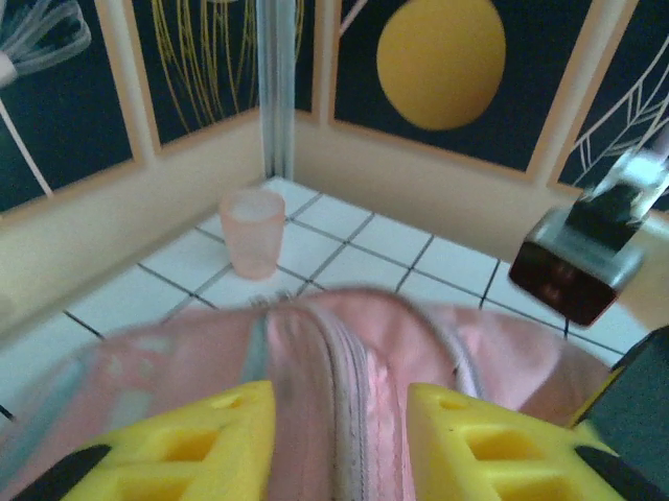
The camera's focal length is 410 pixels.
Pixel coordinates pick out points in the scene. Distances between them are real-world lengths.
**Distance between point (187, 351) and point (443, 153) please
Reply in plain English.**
Just about 455 mm.

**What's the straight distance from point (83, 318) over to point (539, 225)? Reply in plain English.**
Looks like 466 mm.

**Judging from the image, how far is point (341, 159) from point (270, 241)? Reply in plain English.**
Straight line: 279 mm.

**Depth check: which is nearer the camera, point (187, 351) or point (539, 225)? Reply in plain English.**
point (539, 225)

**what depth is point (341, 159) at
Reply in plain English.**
710 mm or so.

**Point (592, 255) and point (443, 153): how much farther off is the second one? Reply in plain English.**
Estimated 454 mm.

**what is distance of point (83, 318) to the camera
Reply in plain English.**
Around 454 mm.

